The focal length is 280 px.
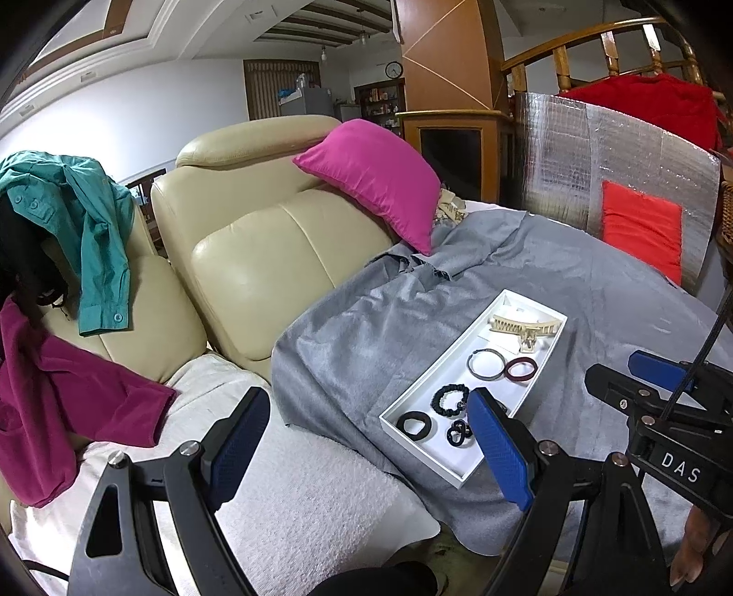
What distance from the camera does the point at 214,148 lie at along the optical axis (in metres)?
0.512

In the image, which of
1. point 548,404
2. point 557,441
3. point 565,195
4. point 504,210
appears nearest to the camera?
point 557,441

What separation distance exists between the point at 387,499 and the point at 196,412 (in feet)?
1.083

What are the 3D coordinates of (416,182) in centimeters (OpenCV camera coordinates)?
(13.5, -35.7, 69.1)

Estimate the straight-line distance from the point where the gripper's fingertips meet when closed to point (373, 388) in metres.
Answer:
0.300

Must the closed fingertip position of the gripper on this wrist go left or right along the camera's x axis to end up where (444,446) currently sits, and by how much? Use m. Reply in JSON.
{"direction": "right", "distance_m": 0.101}

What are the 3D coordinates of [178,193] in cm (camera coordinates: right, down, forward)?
(-43.7, -28.3, 50.3)

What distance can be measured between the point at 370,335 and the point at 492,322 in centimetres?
22.3

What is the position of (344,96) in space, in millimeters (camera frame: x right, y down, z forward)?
(-428, -4391, 4391)

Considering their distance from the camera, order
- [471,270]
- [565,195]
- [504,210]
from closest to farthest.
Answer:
[471,270] < [504,210] < [565,195]

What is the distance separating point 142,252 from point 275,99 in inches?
180.12

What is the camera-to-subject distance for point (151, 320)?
17.97 inches

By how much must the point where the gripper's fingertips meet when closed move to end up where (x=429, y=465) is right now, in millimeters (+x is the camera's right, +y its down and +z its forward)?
(76, 145, 166)

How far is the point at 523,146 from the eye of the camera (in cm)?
91.6

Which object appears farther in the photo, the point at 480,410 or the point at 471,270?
the point at 471,270

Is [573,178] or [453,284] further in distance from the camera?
[573,178]

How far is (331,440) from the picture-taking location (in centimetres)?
37.9

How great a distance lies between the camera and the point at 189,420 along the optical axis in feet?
1.209

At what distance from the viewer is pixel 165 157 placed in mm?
2609

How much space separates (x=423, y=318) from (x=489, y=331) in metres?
0.130

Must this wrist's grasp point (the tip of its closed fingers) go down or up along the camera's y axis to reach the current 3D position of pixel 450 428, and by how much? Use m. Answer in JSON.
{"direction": "down", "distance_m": 0.112}

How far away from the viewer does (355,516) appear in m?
0.275

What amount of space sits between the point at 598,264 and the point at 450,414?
68.1 cm

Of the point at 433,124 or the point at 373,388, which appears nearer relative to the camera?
the point at 373,388

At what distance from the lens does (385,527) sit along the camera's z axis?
0.281 meters

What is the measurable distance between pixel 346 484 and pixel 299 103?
4734 millimetres

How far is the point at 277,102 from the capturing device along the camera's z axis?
3508mm
